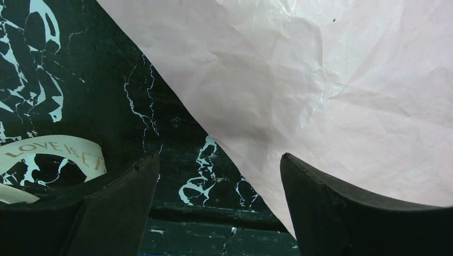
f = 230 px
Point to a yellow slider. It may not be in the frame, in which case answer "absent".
absent
